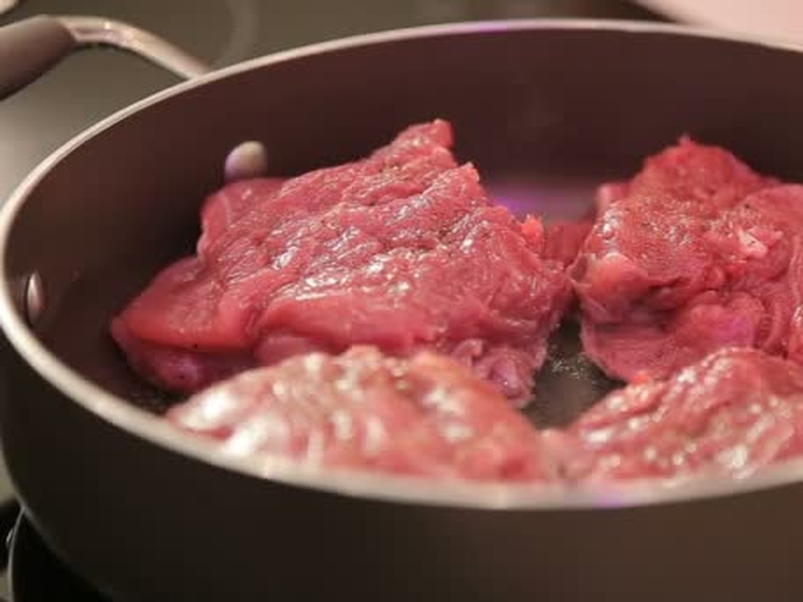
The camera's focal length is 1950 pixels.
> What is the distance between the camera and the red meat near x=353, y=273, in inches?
21.1 inches
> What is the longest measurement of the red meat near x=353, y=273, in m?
0.125 meters
